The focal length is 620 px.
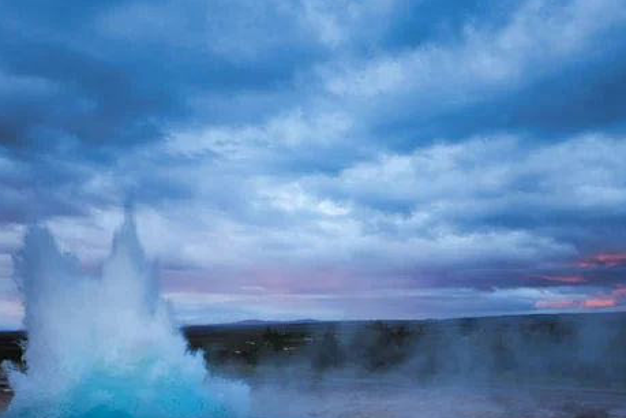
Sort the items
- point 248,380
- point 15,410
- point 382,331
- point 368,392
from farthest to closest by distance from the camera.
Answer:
point 382,331 > point 248,380 > point 368,392 > point 15,410

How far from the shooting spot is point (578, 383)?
21.7m

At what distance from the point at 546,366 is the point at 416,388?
7731mm

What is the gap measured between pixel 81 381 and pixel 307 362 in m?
20.9

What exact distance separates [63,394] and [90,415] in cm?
96

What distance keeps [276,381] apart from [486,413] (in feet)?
35.3

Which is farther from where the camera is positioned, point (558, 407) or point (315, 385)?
point (315, 385)

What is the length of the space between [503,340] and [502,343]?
153cm

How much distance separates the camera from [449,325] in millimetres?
74983

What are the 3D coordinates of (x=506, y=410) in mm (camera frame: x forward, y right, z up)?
(15271, 4843, -5041)

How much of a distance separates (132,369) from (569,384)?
50.9ft

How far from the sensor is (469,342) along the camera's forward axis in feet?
113

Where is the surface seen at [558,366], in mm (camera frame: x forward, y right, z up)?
(25446, 10214, -6572)

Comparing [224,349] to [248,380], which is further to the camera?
[224,349]

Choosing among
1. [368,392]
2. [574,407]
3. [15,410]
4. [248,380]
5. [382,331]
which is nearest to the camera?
[15,410]

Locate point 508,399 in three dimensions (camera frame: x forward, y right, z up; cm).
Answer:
(1754, 560, -548)

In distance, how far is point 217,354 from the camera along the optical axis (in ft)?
126

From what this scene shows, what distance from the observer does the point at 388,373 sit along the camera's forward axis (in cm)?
2726

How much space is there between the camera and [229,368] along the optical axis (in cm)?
3041

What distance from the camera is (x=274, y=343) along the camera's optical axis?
42.2 m

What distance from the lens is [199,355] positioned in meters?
14.6

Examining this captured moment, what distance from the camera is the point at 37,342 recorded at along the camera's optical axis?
46.0ft
